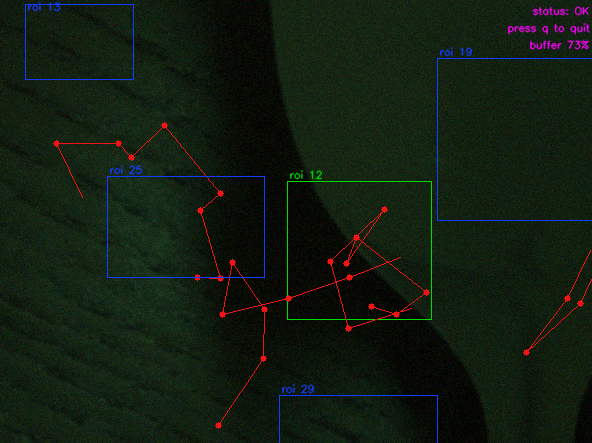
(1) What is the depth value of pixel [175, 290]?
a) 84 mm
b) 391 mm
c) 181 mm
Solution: a)
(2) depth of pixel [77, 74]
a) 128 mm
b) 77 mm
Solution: b)
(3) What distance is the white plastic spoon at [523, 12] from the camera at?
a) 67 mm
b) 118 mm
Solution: a)
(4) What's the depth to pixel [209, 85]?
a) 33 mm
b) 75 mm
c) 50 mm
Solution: b)
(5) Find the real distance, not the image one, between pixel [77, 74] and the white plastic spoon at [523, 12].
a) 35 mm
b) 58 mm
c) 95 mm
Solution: a)
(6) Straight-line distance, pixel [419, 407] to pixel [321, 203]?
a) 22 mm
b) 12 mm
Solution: a)
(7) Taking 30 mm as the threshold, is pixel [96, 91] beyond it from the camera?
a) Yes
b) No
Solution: a)
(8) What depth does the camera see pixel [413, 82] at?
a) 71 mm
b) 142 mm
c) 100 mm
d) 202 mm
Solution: a)
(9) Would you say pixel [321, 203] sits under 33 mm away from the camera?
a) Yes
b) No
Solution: b)
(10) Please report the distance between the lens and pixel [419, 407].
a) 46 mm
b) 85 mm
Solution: b)
